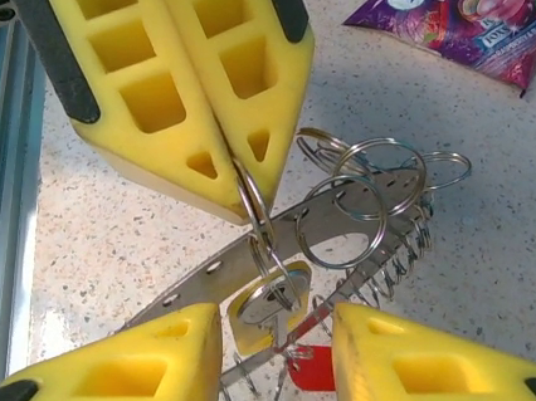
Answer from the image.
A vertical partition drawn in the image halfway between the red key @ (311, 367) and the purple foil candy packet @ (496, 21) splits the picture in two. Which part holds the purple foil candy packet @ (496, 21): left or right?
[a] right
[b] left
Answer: [a] right
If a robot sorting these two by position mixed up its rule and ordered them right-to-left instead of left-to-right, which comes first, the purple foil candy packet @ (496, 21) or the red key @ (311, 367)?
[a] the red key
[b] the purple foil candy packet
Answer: [b] the purple foil candy packet
